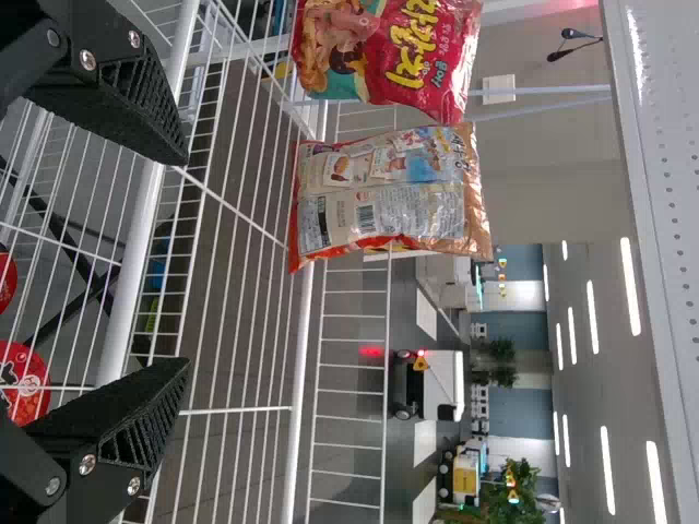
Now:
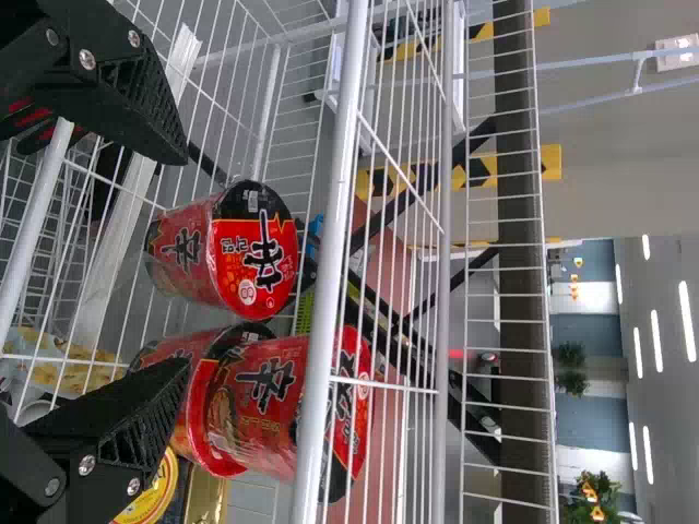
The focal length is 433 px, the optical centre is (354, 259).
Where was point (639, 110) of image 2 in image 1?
[557, 126]
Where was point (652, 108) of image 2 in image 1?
[568, 125]
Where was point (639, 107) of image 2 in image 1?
[557, 123]
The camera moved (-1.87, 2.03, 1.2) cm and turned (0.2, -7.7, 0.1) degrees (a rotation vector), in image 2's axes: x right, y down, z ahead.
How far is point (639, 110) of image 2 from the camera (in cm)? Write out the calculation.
In image 1: (557, 126)
Lens distortion: small
Without the rotation = (557, 126) rotated by (-0.2, 7.7, -0.1) degrees = (633, 117)
Parallax in y = 117 - 110 = 7 px, too small to triangulate
Depth by eye ≈ 138.0 cm
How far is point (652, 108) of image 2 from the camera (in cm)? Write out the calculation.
In image 1: (568, 125)
Lens distortion: small
Without the rotation = (568, 125) rotated by (-0.2, 7.7, -0.1) degrees = (645, 115)
Parallax in x = 645 - 652 = -7 px, too small to triangulate
Depth by eye ≈ 136.3 cm
